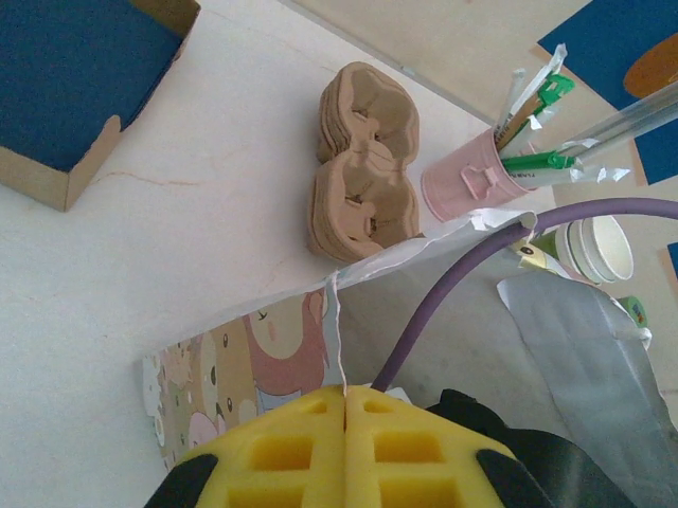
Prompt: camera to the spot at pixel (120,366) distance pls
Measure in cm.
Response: approximately 29.3 centimetres

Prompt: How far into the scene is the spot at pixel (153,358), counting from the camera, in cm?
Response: approximately 27.1 centimetres

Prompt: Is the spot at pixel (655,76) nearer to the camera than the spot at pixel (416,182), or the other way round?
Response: the spot at pixel (416,182)

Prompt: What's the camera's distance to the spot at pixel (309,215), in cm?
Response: approximately 38.1 centimetres

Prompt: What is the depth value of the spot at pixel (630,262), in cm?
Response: approximately 50.9 centimetres

